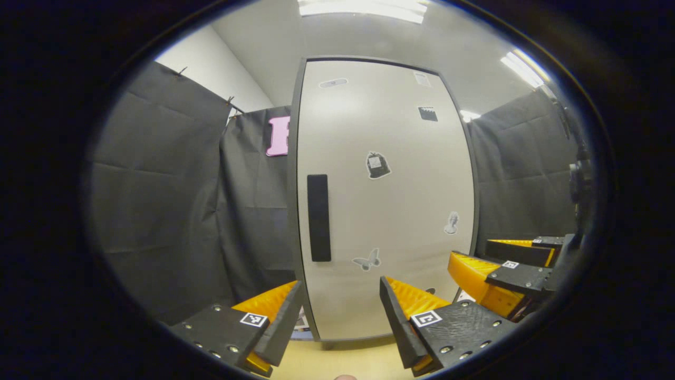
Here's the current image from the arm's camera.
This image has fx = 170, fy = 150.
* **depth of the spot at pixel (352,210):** 10.9 in
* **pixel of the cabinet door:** (385,200)
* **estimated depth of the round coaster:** not in view
